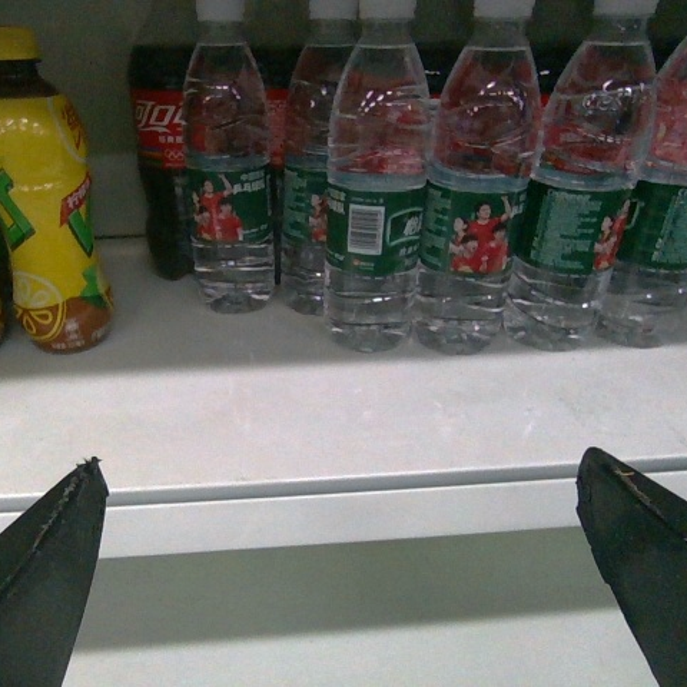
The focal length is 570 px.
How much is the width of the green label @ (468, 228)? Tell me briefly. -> Probably around 5.3 cm.
